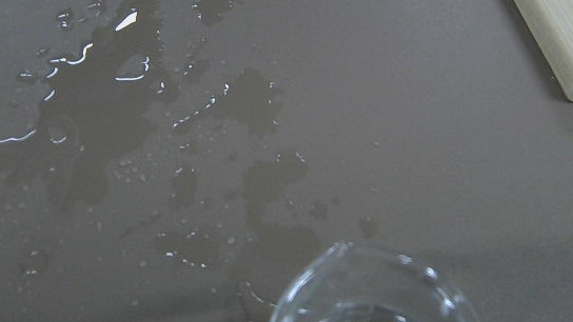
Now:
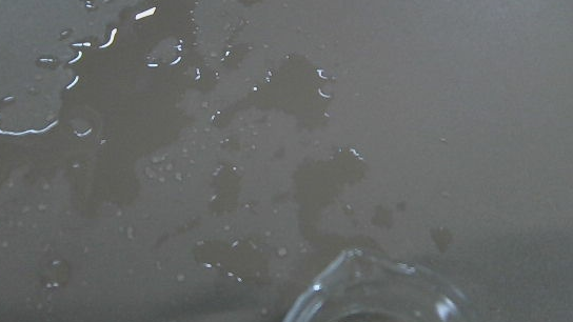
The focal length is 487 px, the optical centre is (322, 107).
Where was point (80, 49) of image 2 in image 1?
[56, 65]
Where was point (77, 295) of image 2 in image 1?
[53, 280]
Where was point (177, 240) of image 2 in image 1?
[140, 232]
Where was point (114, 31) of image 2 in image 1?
[87, 48]
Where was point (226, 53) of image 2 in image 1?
[188, 68]
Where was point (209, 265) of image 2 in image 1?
[167, 253]
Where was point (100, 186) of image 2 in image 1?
[73, 187]
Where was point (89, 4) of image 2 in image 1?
[64, 24]
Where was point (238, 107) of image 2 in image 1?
[197, 117]
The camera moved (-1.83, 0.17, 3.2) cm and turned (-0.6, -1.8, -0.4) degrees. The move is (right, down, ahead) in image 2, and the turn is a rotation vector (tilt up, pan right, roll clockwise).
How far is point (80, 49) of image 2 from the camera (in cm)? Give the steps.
Match in image 1: (56, 65)
Lens distortion: small
With the camera's turn undone = (56, 65) rotated by (0.6, 1.8, 0.4) degrees = (76, 59)
Disparity in y = 59 - 49 = 10 px
Pixels from centre = 59 - 107 = -48 px
Depth = (focal length * move down - pixels from centre * move ahead) / disparity = (487 * 0.17 - (-48) * 3.2) / 10 = (82.79 - (-153.6)) / 10 = 236.39 / 10 = 23.6 cm
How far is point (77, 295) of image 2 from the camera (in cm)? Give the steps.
Match in image 1: (53, 280)
Lens distortion: small
With the camera's turn undone = (53, 280) rotated by (0.6, 1.8, 0.4) degrees = (72, 270)
Disparity in y = 270 - 295 = -25 px
Pixels from centre = 270 - 107 = 163 px
Depth = (focal length * move down - pixels from centre * move ahead) / disparity = (487 * 0.17 - 163 * 3.2) / (-25) = (82.79 - 521.6) / (-25) = -438.81 / (-25) = 17.6 cm
